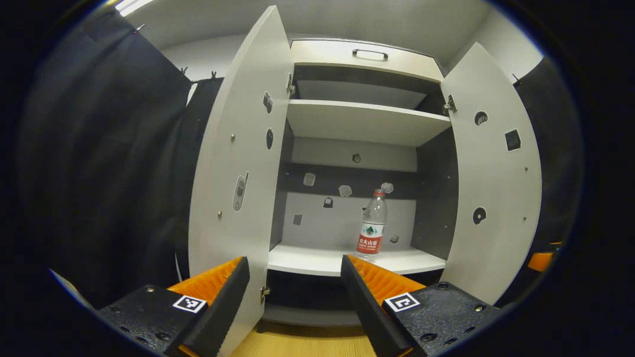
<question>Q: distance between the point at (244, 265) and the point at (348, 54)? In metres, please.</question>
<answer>0.622 m</answer>
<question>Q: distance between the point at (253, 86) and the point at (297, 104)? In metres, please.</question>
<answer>0.242 m</answer>
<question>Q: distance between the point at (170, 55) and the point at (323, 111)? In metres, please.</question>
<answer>2.546 m</answer>
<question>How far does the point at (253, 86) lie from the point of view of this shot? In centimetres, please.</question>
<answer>22.9 cm</answer>
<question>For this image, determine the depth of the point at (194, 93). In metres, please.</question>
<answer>0.904 m</answer>
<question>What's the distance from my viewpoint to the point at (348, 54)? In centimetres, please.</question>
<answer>45.3 cm</answer>
